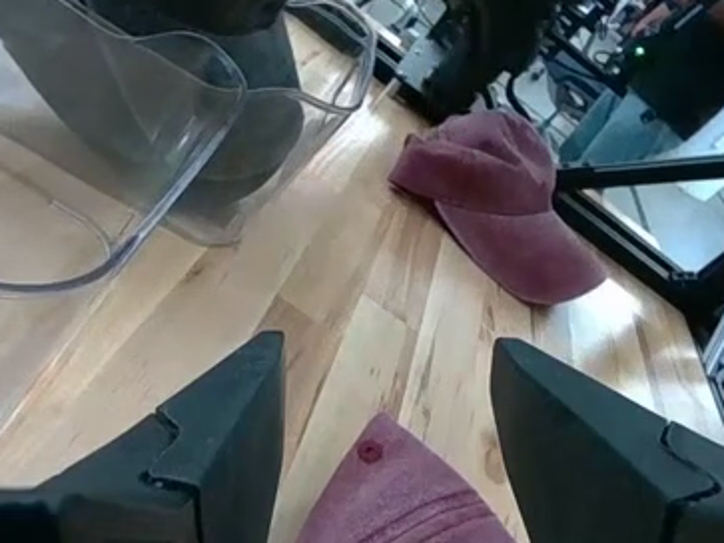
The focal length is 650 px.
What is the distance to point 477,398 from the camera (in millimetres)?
394

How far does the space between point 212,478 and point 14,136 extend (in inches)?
11.94

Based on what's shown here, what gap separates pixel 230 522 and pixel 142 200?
11.11 inches

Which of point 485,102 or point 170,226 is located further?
point 485,102

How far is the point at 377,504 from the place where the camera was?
0.712 feet

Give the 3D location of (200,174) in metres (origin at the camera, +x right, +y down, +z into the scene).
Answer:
(-0.083, -0.050, 0.329)

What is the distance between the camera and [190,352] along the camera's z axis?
0.946 ft

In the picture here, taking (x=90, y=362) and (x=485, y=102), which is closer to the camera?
(x=90, y=362)

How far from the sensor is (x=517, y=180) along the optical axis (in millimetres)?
528

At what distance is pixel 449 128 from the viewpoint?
534 millimetres

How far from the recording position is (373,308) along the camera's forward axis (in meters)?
0.394

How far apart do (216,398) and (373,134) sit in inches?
20.30

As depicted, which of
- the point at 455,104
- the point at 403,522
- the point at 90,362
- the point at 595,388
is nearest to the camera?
the point at 595,388

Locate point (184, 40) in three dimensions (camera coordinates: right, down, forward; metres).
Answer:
(-0.076, -0.098, 0.271)

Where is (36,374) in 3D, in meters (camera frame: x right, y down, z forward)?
(-0.121, 0.038, 0.238)

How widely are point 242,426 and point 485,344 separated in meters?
0.380

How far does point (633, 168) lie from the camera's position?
2.237ft

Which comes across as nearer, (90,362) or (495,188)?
(90,362)

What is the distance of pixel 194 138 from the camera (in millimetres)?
300

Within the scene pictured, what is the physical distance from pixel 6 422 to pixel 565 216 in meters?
0.619

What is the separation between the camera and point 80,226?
0.980 ft

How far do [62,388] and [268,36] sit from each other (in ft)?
0.677

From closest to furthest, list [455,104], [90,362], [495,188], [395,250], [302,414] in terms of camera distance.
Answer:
[90,362] → [302,414] → [395,250] → [495,188] → [455,104]
